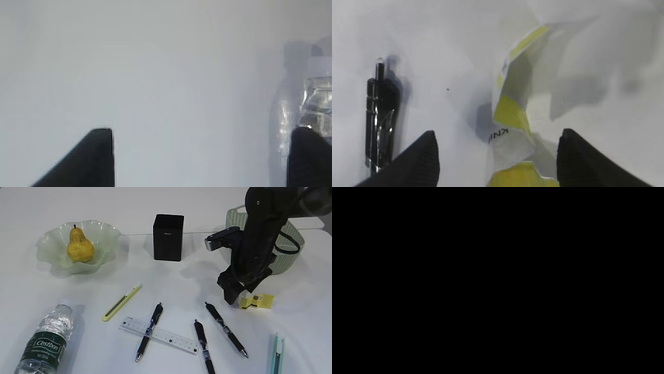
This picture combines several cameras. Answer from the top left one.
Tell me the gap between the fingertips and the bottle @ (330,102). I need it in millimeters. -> ~275 mm
